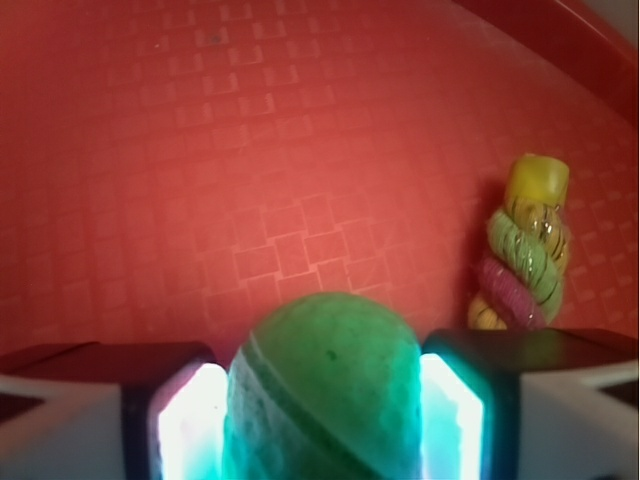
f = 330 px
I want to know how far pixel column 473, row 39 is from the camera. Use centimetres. About 10.6 centimetres.
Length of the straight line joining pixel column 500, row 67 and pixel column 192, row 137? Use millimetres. About 103 millimetres.
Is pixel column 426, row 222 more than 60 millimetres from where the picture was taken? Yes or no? Yes.
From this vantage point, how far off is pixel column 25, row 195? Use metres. About 0.086 metres.
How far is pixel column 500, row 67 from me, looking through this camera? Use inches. About 4.1 inches.
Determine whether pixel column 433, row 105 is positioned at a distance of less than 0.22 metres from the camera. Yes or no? Yes.
